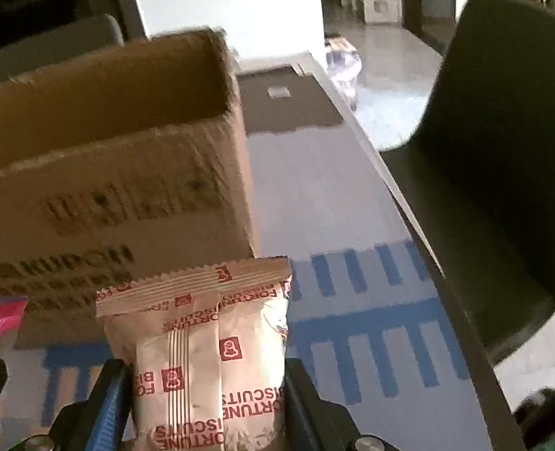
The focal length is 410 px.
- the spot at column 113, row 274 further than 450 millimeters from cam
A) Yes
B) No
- B
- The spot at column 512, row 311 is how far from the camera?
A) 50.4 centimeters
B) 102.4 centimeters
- A
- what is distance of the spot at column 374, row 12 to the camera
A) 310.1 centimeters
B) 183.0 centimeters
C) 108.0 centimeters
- A
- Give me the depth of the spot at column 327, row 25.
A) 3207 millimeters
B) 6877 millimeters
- A
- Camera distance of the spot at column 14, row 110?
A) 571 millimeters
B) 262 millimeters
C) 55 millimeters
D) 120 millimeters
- B
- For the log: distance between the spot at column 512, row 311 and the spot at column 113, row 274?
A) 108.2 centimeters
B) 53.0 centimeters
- B
